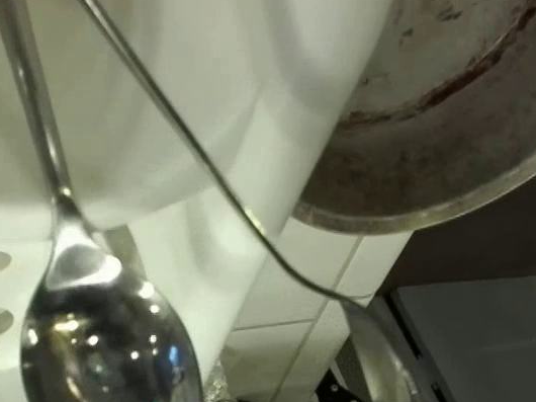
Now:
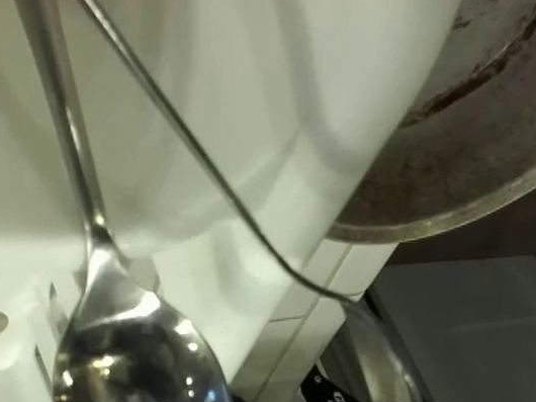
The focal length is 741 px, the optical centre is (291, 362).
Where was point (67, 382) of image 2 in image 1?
[31, 341]
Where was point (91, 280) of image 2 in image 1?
[58, 248]
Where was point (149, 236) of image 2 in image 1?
[116, 207]
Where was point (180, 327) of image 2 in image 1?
[143, 291]
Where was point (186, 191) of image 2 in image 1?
[154, 157]
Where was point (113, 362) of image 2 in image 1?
[78, 325]
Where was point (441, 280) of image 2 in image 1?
[472, 299]
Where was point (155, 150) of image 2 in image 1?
[123, 122]
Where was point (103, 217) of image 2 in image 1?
[69, 188]
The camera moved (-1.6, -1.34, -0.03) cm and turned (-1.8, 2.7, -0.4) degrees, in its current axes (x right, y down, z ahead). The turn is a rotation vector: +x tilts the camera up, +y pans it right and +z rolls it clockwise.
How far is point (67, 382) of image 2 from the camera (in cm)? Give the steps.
Match in image 1: (31, 341)
Lens distortion: small
Corrected for the turn = (31, 341) rotated by (1.8, -2.7, 0.4) degrees = (-9, 315)
Parallax in x = -9 - 67 = -76 px
Pixels from centre = -9 - 291 = -300 px
Depth = (focal length · move right - pixels from centre · move ahead) / parallax = (741 · (-1.6) - (-300) · (-0.03)) / (-76) = (-1185.6 - 9) / (-76) = -1194.6 / (-76) = 15.7 cm
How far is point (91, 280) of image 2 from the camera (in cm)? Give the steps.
Match in image 1: (58, 248)
Lens distortion: small
Corrected for the turn = (58, 248) rotated by (1.8, -2.7, 0.4) degrees = (19, 220)
Parallax in x = 19 - 91 = -72 px
Pixels from centre = 19 - 291 = -272 px
Depth = (focal length · move right - pixels from centre · move ahead) / parallax = (741 · (-1.6) - (-272) · (-0.03)) / (-72) = (-1185.6 - 8.16) / (-72) = -1193.76 / (-72) = 16.6 cm
